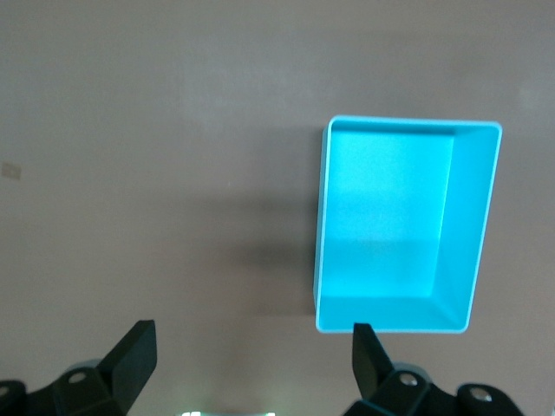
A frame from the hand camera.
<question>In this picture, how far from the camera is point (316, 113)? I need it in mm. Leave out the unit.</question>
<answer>539</answer>
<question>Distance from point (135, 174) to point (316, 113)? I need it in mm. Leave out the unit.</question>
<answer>310</answer>
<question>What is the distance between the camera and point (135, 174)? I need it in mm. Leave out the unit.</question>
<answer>549</answer>
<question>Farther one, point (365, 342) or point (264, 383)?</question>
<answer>point (264, 383)</answer>
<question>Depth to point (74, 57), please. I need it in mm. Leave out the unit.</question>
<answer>508</answer>
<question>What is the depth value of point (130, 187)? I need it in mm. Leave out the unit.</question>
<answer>553</answer>
